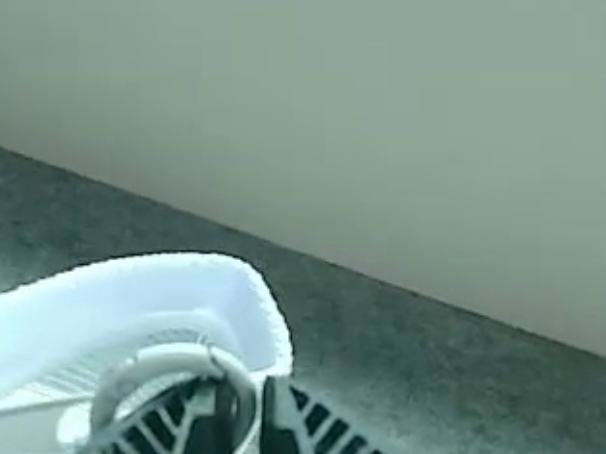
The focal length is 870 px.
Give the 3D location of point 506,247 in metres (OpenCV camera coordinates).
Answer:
(0.117, 0.012, 0.494)

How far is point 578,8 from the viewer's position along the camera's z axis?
16.29 inches

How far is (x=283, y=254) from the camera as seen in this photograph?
49.3cm

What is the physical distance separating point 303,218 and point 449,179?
90 millimetres

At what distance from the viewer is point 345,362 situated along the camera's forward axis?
432 millimetres

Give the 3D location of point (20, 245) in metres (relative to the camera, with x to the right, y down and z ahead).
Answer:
(-0.146, 0.009, 0.452)

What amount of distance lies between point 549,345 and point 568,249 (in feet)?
0.182

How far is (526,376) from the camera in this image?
45.2 cm

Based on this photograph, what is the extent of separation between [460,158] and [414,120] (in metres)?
0.033

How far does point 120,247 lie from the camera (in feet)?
1.531

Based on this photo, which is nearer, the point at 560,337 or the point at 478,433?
the point at 478,433

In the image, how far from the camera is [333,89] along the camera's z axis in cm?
46.5

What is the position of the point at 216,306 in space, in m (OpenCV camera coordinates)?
(-0.015, 0.013, 0.145)

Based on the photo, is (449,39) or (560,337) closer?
(449,39)

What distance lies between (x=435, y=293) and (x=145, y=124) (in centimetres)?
19.8

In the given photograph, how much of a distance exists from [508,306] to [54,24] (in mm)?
306

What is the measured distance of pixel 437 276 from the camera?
0.513 m

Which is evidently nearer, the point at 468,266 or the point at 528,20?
the point at 528,20

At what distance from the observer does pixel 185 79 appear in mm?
482

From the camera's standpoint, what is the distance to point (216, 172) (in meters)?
0.509

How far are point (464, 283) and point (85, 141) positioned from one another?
0.241 meters
